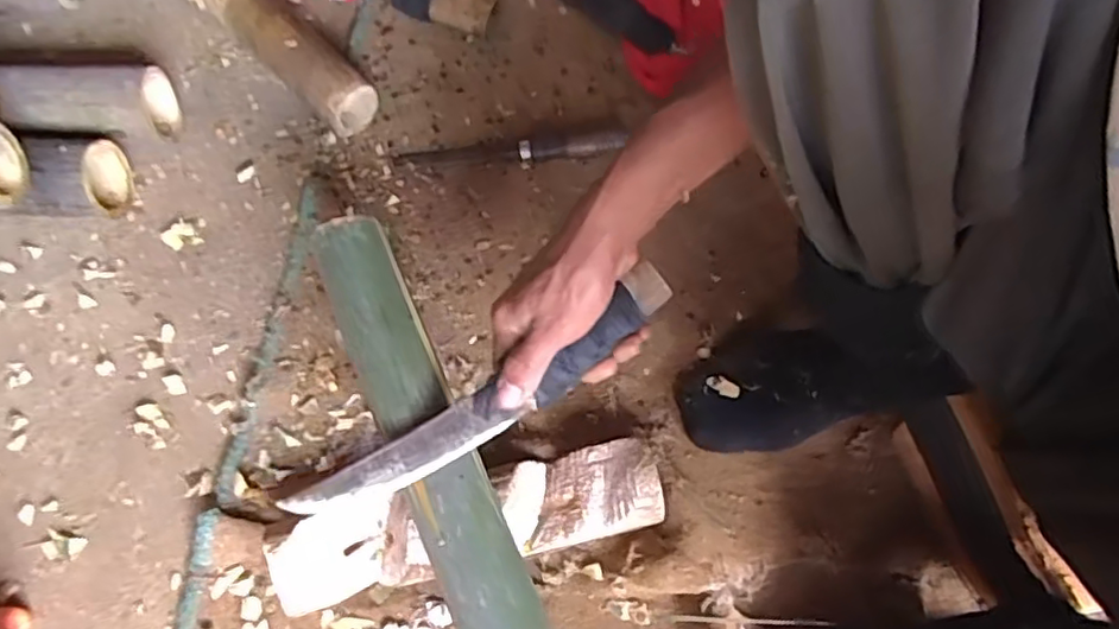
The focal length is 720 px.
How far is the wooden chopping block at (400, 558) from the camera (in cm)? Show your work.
Endpoints: (269, 571), (660, 475)
Real size: about 32.1 cm
Apparent size = sqrt((660 - 269)^2 + (571 - 475)^2) = 403 px
Distance from the camera = focal length * real size / apparent size = 720 * 32.1 / 403 = 57.3 cm
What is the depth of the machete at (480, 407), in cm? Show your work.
Endpoints: (305, 514), (664, 280)
Real size: about 29.8 cm
Apparent size = sqrt((664 - 305)^2 + (514 - 280)^2) = 429 px
Distance from the camera = focal length * real size / apparent size = 720 * 29.8 / 429 = 50.0 cm
